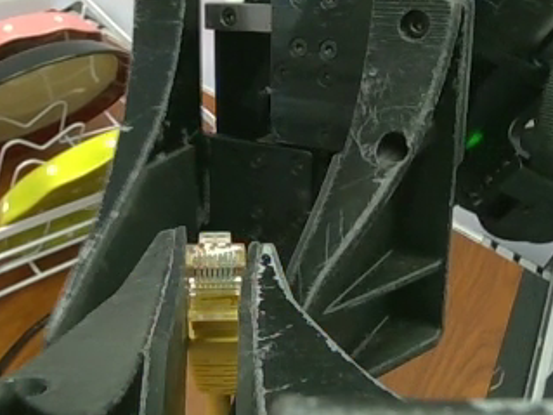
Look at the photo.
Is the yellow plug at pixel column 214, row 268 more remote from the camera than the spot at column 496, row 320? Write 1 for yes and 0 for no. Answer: 0
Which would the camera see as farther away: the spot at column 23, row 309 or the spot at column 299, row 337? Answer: spot at column 23, row 309
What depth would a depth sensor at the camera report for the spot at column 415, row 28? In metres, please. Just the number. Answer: 0.173
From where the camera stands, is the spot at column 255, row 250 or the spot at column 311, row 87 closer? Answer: spot at column 255, row 250
